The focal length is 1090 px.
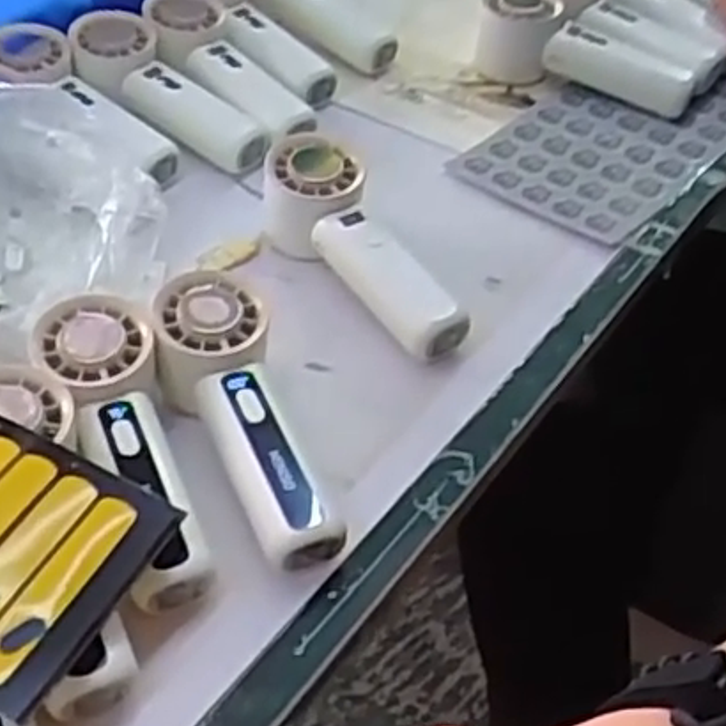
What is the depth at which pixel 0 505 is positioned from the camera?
0.44m

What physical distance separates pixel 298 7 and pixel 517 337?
385 mm

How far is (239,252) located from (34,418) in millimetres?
215

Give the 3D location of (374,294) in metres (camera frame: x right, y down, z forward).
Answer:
(0.006, -0.038, 0.614)

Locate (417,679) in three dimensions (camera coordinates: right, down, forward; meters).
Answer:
(0.065, 0.385, 1.335)

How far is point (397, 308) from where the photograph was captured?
1.973 feet

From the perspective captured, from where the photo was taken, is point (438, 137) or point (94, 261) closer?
point (94, 261)

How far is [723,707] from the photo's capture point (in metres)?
0.35

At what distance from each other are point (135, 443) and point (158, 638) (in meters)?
0.09

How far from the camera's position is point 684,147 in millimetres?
821

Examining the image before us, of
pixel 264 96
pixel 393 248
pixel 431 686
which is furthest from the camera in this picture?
pixel 431 686

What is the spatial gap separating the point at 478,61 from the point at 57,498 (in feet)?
1.80

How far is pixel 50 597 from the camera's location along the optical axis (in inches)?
16.29

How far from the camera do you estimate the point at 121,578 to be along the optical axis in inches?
16.94

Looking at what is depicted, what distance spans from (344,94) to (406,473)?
0.37m

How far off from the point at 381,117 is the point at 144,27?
7.14 inches

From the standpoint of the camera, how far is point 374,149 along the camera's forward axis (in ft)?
2.47

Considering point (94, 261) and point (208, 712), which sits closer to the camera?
point (208, 712)

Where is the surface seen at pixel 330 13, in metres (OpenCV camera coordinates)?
(-0.027, -0.283, 0.887)

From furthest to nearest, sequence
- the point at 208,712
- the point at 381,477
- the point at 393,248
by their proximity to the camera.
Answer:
the point at 393,248, the point at 381,477, the point at 208,712

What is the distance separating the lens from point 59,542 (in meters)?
0.43

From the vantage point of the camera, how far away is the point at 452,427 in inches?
22.58

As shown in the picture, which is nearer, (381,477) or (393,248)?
(381,477)
